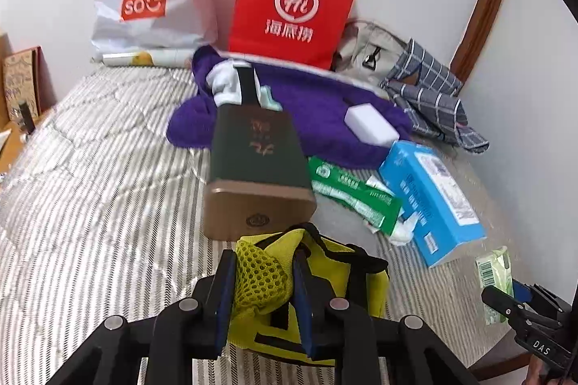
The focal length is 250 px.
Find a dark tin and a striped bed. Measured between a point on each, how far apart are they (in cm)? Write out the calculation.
Dark tin: pixel (258, 172), depth ≈ 17.8 cm
Striped bed: pixel (84, 196), depth ≈ 19.9 cm
Difference in the image plane ≈ 17.2 cm
Depth difference = 19.9 − 17.8 = 2.1 cm
Total distance = √(difference in the image plane² + depth difference²) = √(17.2² + 2.1²) = 17.3 cm
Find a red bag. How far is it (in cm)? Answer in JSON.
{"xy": [291, 2], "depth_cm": 37.2}
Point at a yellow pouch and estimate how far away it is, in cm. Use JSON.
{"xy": [266, 277], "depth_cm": 10.2}
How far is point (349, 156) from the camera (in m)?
0.30
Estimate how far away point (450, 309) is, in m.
0.20
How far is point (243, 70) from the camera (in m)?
0.30
